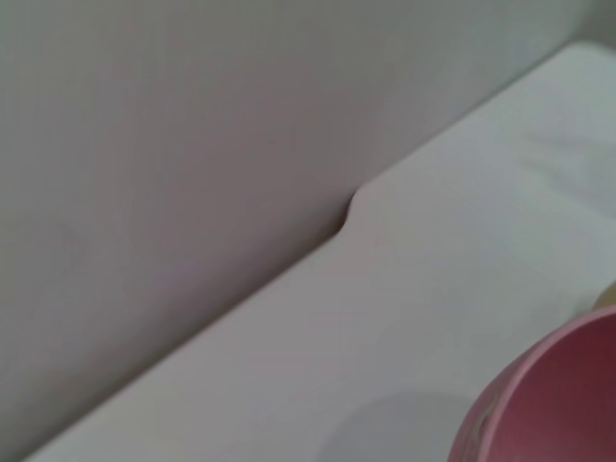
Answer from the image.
Roughly how far is pixel (519, 175) from pixel (510, 73) in the actual scene?
~143 millimeters
Work out how far pixel (519, 175) is from the camera's viewpoint.
~489 millimeters
how far is pixel (187, 414) from pixel (170, 46) in real life
~196 millimeters
Pixel (170, 46) closer than pixel (91, 397)?
yep
What's the camera depth reading for pixel (510, 73)?
~579 millimeters
Which is at a greater distance from the camera, pixel (59, 371) or pixel (314, 290)?
pixel (314, 290)
If I'm looking through this camera, how far away is pixel (187, 414)?
~330 millimeters
